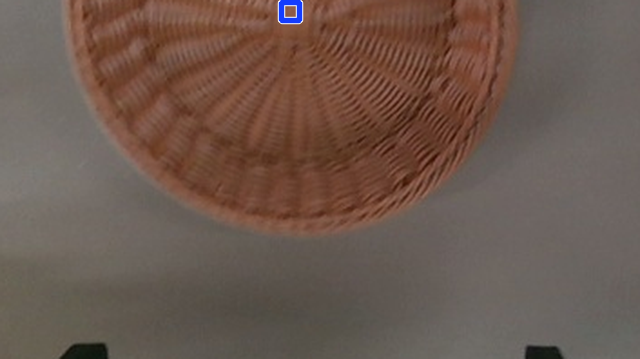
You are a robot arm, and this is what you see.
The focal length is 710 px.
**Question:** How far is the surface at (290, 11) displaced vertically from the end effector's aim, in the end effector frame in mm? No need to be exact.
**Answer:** Up 79 mm.

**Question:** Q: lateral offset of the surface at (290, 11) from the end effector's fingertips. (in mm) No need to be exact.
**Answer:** Left 44 mm.

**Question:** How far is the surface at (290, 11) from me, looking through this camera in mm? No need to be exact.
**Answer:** 492 mm.

